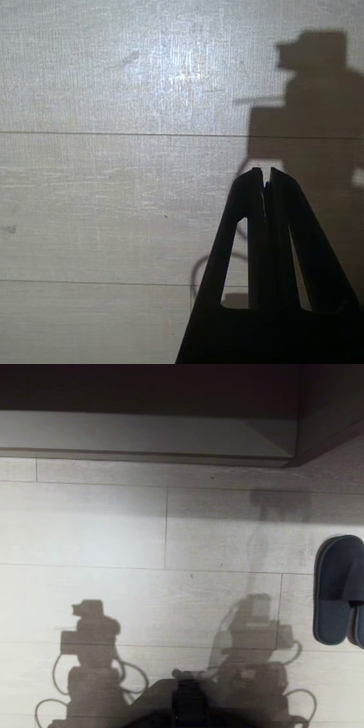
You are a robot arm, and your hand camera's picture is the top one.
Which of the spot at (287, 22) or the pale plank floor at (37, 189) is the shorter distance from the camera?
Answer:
The spot at (287, 22)
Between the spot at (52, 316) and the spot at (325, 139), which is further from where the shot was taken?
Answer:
The spot at (52, 316)
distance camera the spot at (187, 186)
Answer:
Around 0.517 m
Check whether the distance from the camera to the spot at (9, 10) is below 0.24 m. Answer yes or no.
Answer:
No
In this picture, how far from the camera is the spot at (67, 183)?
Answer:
Around 0.534 m
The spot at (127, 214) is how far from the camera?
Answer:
Around 0.535 m
